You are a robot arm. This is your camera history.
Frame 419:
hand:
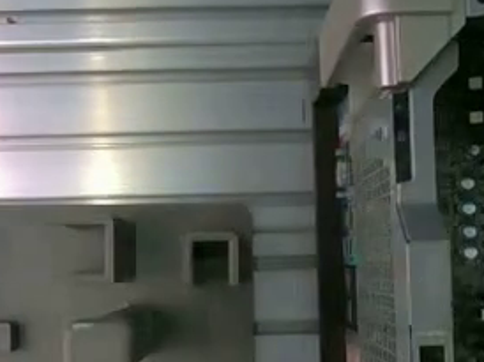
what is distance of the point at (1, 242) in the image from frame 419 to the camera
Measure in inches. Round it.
17 inches
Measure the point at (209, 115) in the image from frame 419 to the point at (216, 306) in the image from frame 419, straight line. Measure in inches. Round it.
5 inches
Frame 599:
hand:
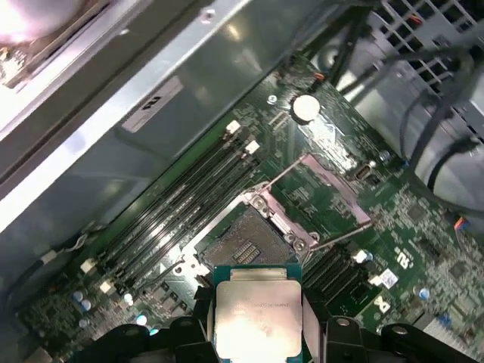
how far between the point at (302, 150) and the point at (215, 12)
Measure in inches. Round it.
6 inches
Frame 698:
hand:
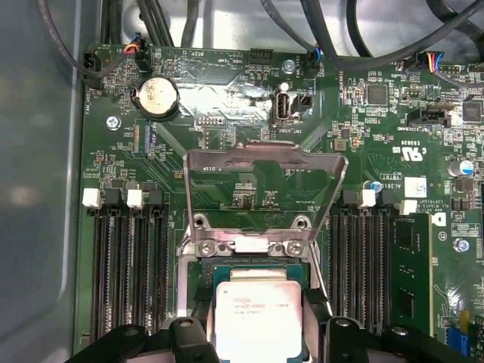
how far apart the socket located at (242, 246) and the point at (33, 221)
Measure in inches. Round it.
4 inches
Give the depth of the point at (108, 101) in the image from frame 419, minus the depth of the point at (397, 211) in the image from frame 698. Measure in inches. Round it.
11 inches
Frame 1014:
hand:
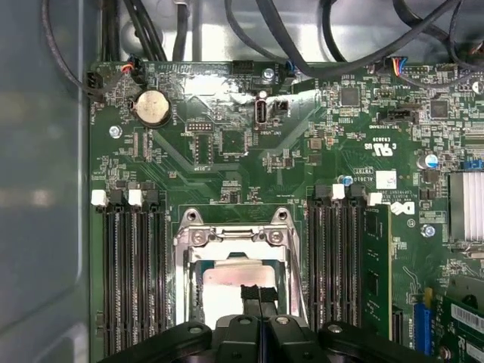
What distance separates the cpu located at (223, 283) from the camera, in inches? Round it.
7 inches
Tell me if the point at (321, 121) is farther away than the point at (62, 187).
Yep
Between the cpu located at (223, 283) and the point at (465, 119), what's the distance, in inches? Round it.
7 inches
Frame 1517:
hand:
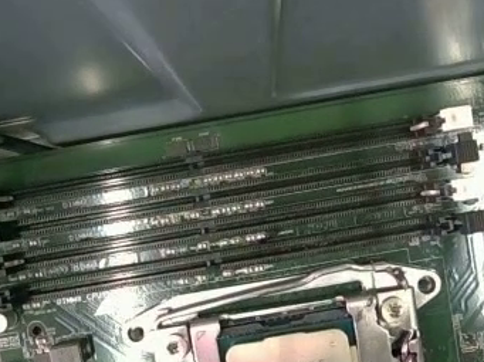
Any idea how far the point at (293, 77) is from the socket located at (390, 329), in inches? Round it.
3 inches
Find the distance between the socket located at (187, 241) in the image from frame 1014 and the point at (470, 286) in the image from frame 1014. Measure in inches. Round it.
6 inches
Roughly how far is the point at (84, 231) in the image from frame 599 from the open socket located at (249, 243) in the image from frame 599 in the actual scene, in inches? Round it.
5 inches
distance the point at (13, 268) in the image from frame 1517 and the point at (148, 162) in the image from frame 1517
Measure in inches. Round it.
2 inches
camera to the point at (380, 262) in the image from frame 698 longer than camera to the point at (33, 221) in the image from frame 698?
Yep
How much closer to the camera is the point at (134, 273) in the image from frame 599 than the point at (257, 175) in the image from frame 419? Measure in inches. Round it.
8 inches
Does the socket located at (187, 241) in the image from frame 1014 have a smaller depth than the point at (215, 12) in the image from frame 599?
Nope
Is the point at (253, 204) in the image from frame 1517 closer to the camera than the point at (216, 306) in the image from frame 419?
Yep
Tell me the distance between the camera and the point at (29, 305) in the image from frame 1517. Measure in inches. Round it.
7 inches
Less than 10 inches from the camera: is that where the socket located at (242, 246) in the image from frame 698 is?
Yep
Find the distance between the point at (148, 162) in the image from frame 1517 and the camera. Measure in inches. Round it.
7 inches
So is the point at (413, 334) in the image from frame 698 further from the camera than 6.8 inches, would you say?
Nope
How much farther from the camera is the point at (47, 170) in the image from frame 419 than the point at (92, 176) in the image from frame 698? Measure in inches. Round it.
11 inches
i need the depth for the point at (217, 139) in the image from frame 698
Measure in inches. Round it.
7 inches
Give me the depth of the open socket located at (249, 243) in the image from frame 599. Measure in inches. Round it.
9 inches
